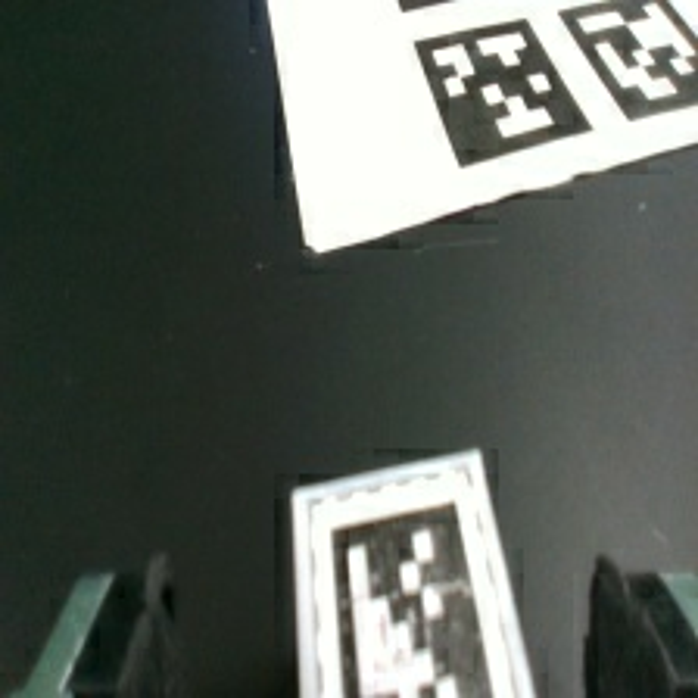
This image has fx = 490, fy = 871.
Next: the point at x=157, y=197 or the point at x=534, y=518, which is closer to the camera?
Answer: The closer one is the point at x=534, y=518.
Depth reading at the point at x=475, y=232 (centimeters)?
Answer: Approximately 14.7 cm.
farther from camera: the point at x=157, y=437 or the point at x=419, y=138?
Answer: The point at x=419, y=138 is further away.
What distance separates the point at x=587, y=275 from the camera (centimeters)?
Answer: I'd estimate 13.9 cm.
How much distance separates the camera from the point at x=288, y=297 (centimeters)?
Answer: I'd estimate 13.7 cm.
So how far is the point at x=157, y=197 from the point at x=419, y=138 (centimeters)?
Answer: 8.5 cm or so.
